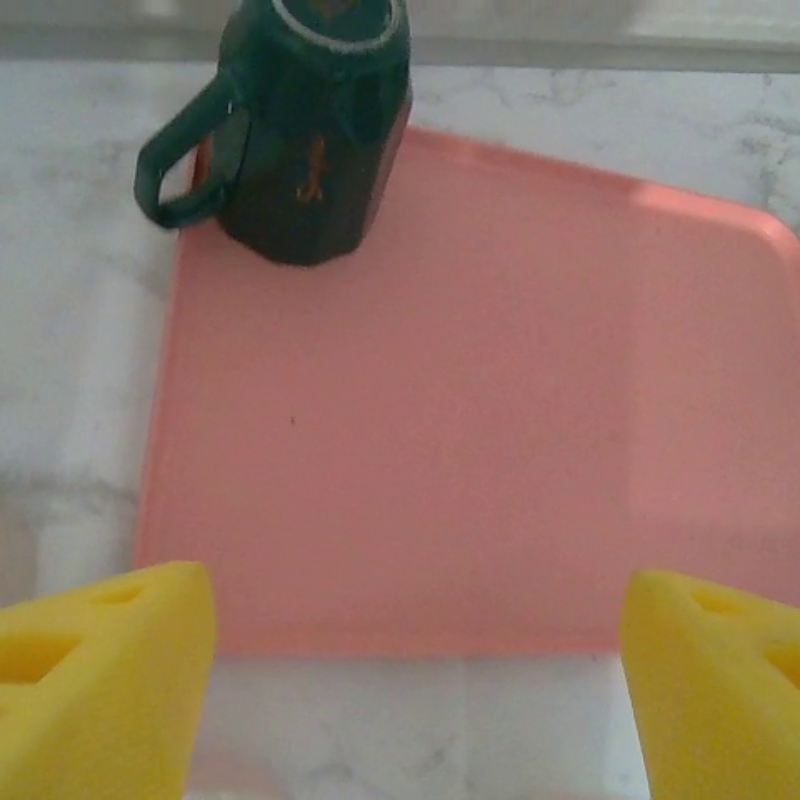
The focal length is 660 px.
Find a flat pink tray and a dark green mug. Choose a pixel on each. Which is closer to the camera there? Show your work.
Flat pink tray: pixel (499, 434), depth ≈ 32.0 cm
Dark green mug: pixel (307, 135), depth ≈ 24.5 cm
Comparison: 24.5 < 32.0
Closer: dark green mug
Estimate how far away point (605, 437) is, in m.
0.339
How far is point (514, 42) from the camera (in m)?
0.446
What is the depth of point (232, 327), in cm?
29.6
